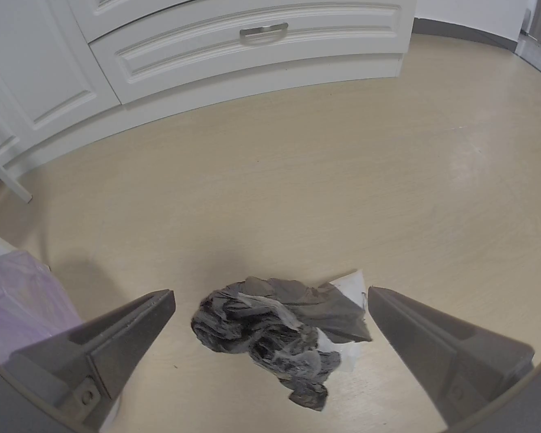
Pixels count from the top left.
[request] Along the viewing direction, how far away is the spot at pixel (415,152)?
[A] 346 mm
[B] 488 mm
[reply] [A] 346 mm
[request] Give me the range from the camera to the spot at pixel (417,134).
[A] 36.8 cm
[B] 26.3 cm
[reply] [A] 36.8 cm
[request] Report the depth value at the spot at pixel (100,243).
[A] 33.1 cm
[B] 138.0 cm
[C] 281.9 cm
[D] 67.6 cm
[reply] [A] 33.1 cm
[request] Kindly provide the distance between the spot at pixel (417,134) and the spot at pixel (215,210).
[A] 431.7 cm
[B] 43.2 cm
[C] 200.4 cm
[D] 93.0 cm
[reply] [B] 43.2 cm
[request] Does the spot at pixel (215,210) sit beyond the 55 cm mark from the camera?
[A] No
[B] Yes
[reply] [A] No
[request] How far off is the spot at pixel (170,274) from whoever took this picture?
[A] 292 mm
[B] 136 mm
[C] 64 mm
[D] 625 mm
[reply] [A] 292 mm
